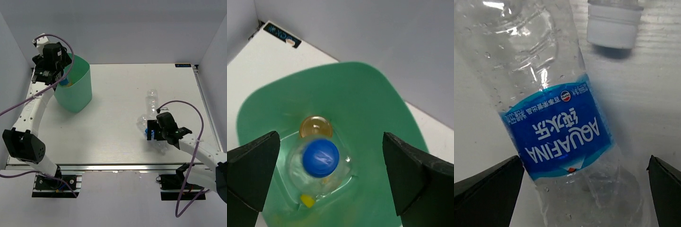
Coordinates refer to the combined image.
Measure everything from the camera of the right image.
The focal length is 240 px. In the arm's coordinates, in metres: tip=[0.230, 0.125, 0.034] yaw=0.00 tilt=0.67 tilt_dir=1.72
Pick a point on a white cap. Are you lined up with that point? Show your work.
White cap: at (612, 27)
Going straight down, the gripper lands at: (585, 161)
Offset right in the image: about 0.016 m
Offset up in the image: about 0.078 m
Image right, in the arm's axes = (cos(yaw), sin(yaw)) = (cos(0.00), sin(0.00)) = (1.000, 0.000)
Image up, in the arm's axes = (-sin(yaw), cos(yaw)) = (0.000, 1.000)
Move = offset right * image right + offset up * image up = 0.016 * (1.000, 0.000) + 0.078 * (0.000, 1.000) = (0.016, 0.078) m
Target = tip + move = (0.230, 0.125) + (0.016, 0.078) = (0.246, 0.203) m
Distance to move = sqrt(0.016^2 + 0.078^2) = 0.080 m
Lined up (within 0.02 m)? 0.080 >= 0.02, so no
